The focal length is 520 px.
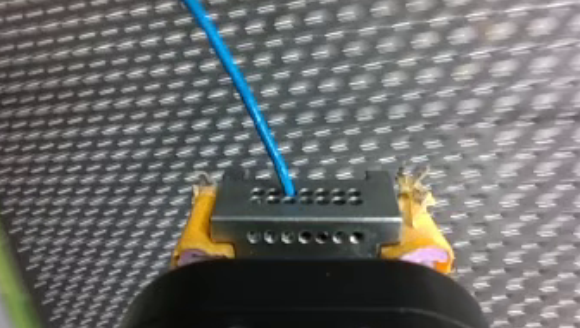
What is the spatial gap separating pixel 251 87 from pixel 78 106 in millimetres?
147

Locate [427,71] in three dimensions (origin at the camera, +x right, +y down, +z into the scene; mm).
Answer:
(79, -53, 295)

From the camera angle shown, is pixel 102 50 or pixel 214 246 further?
pixel 102 50

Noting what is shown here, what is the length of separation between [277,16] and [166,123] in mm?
119

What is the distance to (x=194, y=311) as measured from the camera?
0.261ft

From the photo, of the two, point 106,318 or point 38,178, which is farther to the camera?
point 106,318

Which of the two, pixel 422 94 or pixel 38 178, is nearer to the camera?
pixel 422 94

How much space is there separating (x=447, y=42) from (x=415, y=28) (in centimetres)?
2.0

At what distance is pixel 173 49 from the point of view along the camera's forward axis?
34.9 centimetres

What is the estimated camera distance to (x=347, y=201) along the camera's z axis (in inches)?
4.87

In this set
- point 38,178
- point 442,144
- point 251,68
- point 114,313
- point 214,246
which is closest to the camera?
point 214,246

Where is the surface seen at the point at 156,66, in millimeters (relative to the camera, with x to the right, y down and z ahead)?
(-92, -67, 359)

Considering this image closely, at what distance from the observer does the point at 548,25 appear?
264 mm

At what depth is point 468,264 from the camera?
0.336 meters

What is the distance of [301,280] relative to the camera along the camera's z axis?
85 millimetres

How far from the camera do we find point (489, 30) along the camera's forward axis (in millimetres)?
275

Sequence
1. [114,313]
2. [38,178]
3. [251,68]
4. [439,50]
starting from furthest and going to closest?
[114,313]
[38,178]
[251,68]
[439,50]

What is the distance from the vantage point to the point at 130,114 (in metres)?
0.385

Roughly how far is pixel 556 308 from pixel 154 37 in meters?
0.316

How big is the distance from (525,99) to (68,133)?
331 millimetres

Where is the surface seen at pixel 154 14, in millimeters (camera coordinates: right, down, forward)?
(-88, -97, 344)

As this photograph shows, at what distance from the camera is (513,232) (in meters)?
0.316
